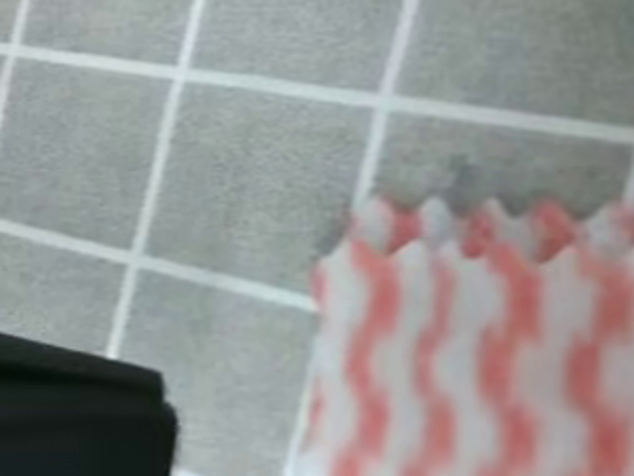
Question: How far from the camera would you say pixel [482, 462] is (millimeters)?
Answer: 215 mm

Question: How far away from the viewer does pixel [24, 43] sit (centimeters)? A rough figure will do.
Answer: 29 cm

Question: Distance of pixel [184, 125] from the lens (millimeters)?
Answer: 261 mm

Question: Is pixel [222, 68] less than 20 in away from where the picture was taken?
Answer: Yes

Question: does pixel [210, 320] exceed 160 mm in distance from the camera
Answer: Yes

